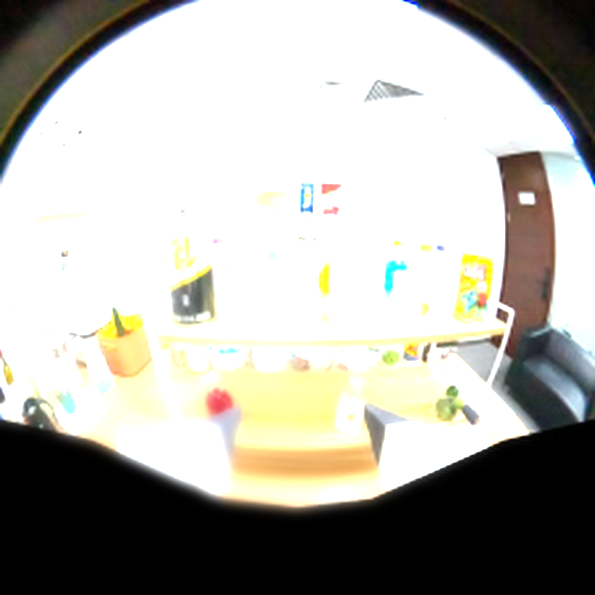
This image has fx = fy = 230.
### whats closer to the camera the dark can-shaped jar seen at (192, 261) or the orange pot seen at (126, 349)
dark can-shaped jar

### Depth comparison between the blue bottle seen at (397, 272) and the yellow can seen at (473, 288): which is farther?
blue bottle

